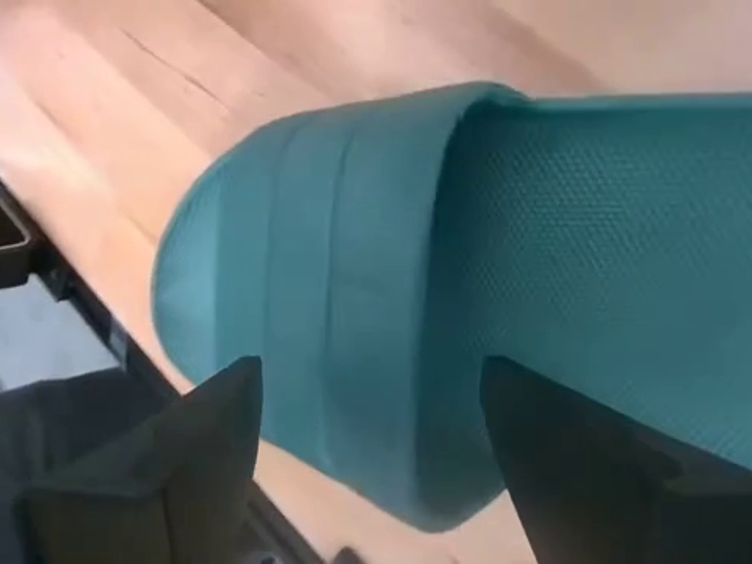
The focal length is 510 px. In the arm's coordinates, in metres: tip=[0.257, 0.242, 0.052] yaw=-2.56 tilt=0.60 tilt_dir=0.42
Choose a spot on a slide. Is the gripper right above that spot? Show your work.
Slide: at (462, 268)
Spot straight below the gripper: (380, 367)
Error right in the picture ≈ 0.010 m
Error up in the picture ≈ 0.019 m
Picture right, in the arm's axes = (cos(yaw), sin(yaw)) = (cos(-2.56), sin(-2.56)) = (-0.836, -0.549)
Picture up, in the arm's axes = (-sin(yaw), cos(yaw)) = (0.549, -0.836)
Move = error right × picture right + error up × picture up = 0.010 × (-0.836, -0.549) + 0.019 × (0.549, -0.836) = (0.002, -0.021) m
Target = tip + move = (0.257, 0.242) + (0.002, -0.021) = (0.259, 0.221) m
Length of the move = √(0.002² + (-0.021)²) = 0.021 m
Lined up (within 0.02 m)? 0.021 ≥ 0.02, so no
